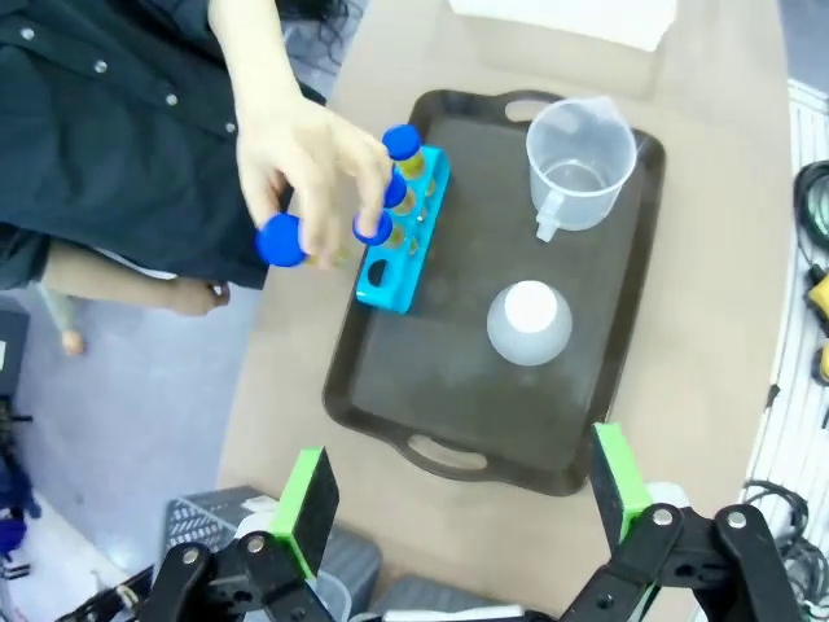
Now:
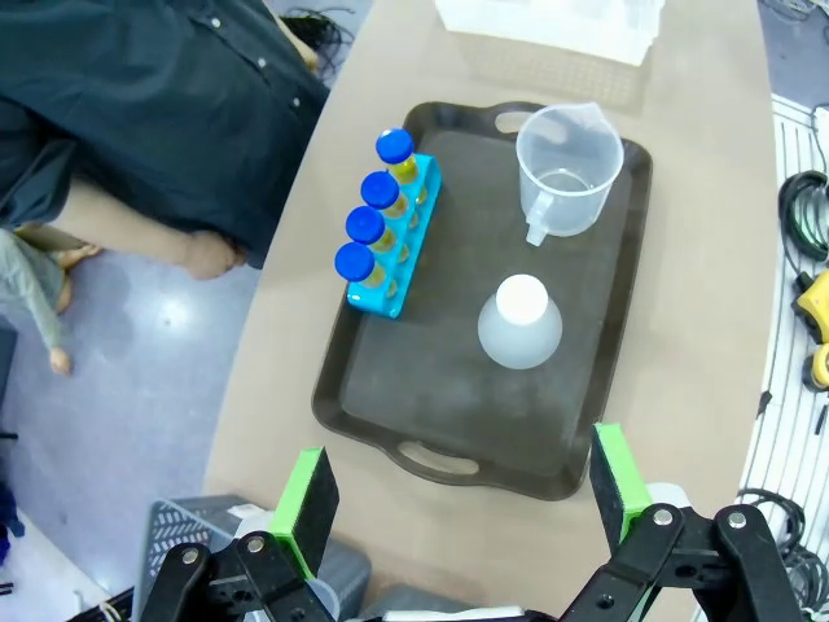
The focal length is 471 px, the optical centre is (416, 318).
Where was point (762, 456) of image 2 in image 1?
[768, 448]
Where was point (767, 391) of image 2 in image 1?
[775, 385]
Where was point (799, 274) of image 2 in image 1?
[812, 266]
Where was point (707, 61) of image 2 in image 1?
[723, 47]
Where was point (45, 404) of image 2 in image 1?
[59, 387]
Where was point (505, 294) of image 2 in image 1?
[514, 303]
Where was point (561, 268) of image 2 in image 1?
[572, 263]
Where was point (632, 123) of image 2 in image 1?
[645, 110]
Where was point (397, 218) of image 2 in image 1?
[405, 214]
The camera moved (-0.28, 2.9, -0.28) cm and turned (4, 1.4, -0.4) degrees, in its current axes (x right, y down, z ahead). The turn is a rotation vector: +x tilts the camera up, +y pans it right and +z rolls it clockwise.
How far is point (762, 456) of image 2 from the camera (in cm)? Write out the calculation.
Same point in image 1: (768, 448)
Lens distortion: too large to triangulate
Depth by eye ≈ 51.0 cm
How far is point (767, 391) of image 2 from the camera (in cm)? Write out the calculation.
Same point in image 1: (775, 385)
Lens distortion: too large to triangulate
Depth by eye ≈ 50.9 cm
